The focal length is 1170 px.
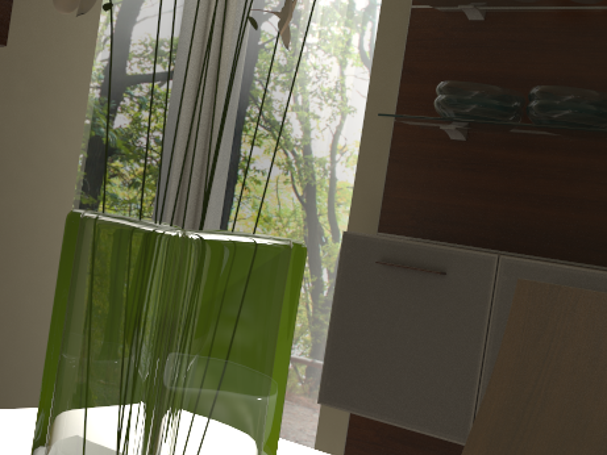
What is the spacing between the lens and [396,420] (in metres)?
3.55

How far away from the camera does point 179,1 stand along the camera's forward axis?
4907mm

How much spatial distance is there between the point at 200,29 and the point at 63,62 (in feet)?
2.50

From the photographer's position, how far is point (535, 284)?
1668 millimetres

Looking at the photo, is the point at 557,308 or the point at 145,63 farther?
the point at 145,63

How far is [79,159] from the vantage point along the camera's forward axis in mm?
4647

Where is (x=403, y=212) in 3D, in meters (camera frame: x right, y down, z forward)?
(0.35, -0.05, 4.05)

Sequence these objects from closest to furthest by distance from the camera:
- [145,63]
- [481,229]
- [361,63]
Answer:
1. [481,229]
2. [361,63]
3. [145,63]

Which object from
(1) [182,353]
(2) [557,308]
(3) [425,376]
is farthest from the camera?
(3) [425,376]

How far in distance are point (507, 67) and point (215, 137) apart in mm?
1564

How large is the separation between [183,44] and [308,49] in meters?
0.59

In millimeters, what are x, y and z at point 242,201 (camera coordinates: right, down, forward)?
(-245, -105, 4841)

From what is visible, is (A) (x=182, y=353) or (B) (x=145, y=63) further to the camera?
(B) (x=145, y=63)

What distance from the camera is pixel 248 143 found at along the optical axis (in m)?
4.85

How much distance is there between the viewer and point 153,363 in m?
0.67

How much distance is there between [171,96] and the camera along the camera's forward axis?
4.93 meters

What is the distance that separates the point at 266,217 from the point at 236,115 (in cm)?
48

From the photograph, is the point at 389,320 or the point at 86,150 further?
the point at 86,150

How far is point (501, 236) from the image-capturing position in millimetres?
3761

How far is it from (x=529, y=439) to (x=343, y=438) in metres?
2.66

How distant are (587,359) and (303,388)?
2.99 meters

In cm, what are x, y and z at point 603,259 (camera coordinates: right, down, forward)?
(91, 10, 349)

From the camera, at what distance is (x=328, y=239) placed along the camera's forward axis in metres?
4.49
